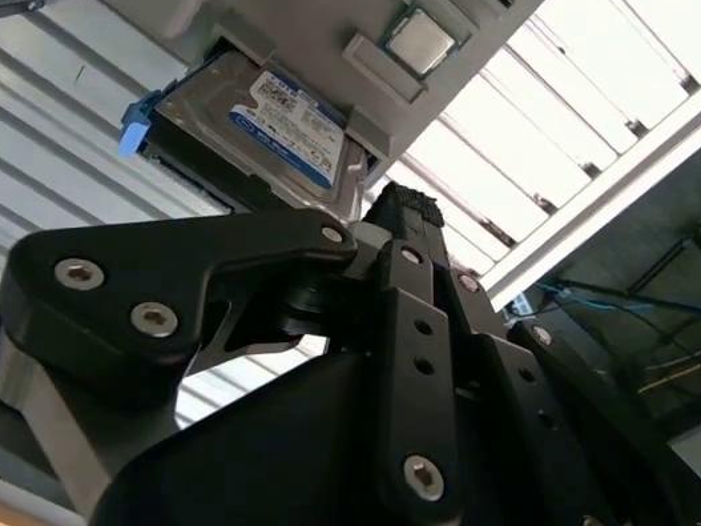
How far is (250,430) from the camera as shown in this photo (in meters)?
0.068

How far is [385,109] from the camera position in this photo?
346mm

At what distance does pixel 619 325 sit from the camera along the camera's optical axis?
1.434 m

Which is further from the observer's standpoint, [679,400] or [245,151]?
[679,400]

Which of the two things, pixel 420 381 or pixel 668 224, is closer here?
pixel 420 381

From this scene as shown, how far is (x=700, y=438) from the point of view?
5.255 ft

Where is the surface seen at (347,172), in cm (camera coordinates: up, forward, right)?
(4.9, 28.6, -0.1)

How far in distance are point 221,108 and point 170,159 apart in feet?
0.124

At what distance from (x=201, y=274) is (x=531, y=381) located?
6.0cm

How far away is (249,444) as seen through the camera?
0.066 m

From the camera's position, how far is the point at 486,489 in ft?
0.247

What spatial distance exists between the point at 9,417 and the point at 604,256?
1.468 metres

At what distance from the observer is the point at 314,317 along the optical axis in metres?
0.111

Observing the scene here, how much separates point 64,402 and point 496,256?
379mm

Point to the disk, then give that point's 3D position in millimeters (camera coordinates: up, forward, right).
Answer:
(289,129), at (69, 274, -32)

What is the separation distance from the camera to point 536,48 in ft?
1.072

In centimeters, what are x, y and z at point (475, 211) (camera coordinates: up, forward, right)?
(3.9, 39.5, 9.5)
